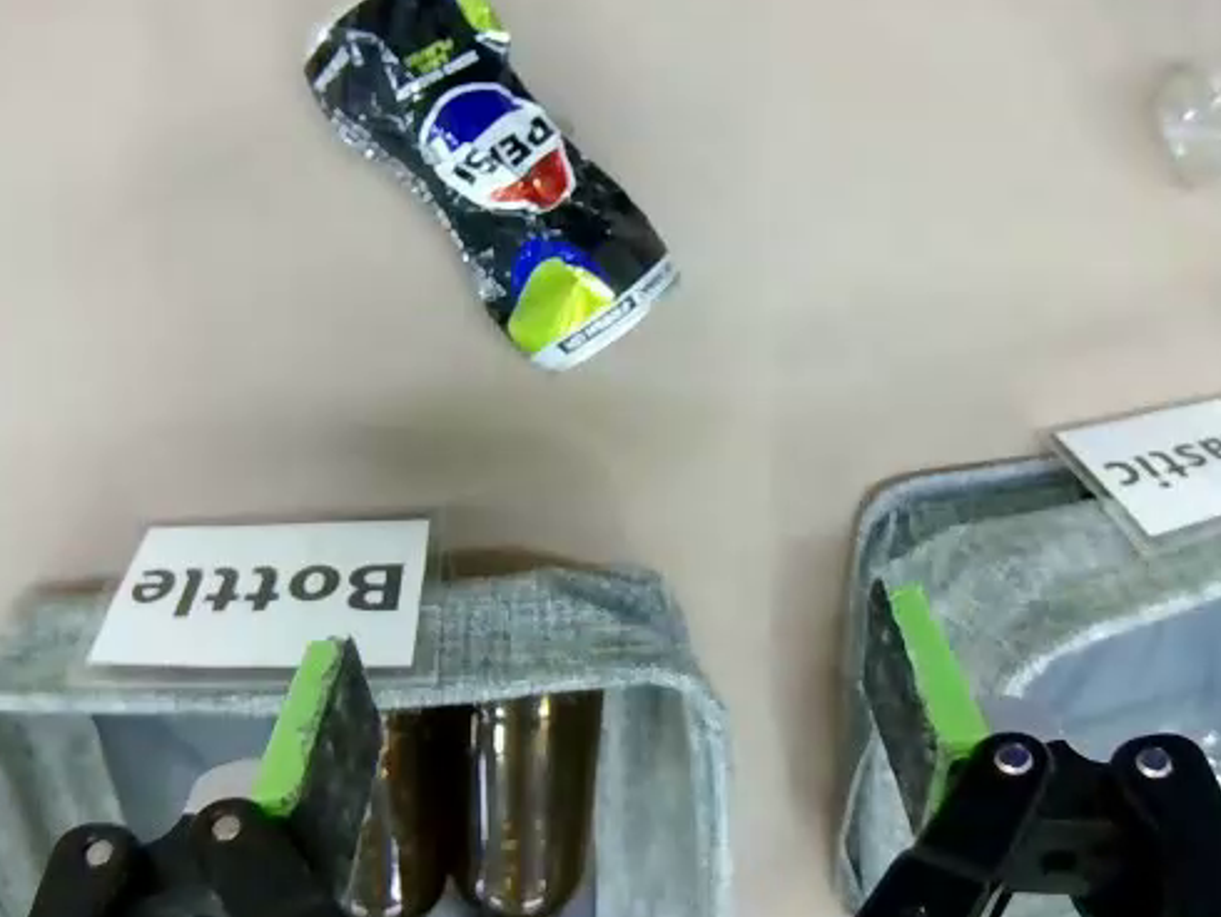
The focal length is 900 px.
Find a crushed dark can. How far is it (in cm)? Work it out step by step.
Position in the image: (412, 80)
Edge pixels: (365, 1), (611, 340)
Apparent span = sqrt((611 - 365)^2 + (340 - 1)^2) = 419 px
Real span: about 12.5 cm
Distance from the camera = focal length * real span / apparent span = 900 * 12.5 / 419 = 26.8 cm
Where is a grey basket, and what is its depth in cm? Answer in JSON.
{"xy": [18, 753], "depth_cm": 29.6}
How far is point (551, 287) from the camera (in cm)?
26.7
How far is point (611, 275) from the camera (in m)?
0.26
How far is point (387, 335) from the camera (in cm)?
31.4
